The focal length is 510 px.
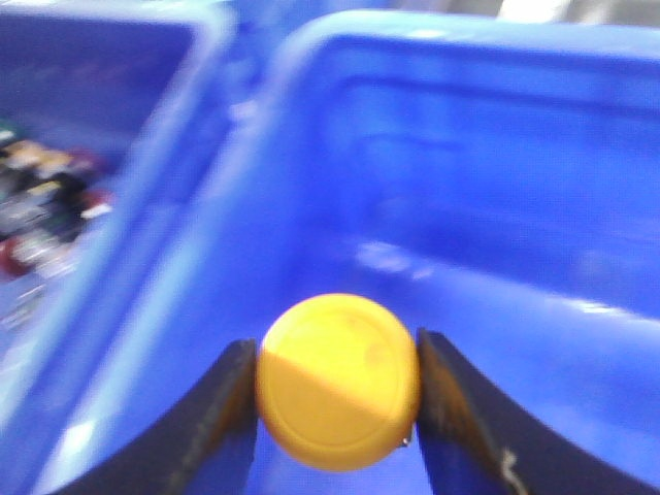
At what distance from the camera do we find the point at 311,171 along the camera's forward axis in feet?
0.921

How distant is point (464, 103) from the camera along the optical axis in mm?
257

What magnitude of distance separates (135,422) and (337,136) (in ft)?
0.592

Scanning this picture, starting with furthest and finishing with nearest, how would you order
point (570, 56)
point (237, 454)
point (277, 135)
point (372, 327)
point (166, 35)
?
point (166, 35) > point (277, 135) > point (570, 56) > point (372, 327) > point (237, 454)

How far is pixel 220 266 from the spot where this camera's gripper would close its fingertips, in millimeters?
125

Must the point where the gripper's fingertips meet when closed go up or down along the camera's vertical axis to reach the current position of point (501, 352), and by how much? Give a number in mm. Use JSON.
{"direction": "down", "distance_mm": 40}

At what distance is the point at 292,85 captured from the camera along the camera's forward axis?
24.8 cm

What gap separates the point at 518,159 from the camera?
0.921 feet

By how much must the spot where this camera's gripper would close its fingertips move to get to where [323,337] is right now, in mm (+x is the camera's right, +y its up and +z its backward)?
(-4, 8, -2)

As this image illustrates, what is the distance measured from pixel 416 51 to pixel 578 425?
8.77 inches

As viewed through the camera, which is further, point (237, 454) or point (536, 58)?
point (536, 58)

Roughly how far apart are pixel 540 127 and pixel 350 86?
100 mm

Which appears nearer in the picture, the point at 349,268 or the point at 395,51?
the point at 395,51

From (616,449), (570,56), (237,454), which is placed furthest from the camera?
(616,449)

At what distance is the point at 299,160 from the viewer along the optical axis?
266 millimetres

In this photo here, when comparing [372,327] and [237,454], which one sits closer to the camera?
[237,454]

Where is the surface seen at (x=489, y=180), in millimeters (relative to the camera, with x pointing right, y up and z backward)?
(99, 33, -312)

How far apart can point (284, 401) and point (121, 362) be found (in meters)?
0.117

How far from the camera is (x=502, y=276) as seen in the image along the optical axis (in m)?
0.335

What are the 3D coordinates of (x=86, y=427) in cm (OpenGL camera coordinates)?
(-9.2, -7.3, -19.5)

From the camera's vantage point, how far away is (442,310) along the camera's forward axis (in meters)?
0.337

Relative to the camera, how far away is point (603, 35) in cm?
20.3

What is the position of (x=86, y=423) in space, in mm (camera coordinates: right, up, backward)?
(-92, -72, -196)

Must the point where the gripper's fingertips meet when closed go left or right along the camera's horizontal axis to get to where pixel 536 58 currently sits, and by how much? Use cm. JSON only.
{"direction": "right", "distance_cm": 8.5}

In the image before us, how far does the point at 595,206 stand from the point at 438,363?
240mm

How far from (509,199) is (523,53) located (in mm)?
125

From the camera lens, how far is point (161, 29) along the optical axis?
304 millimetres
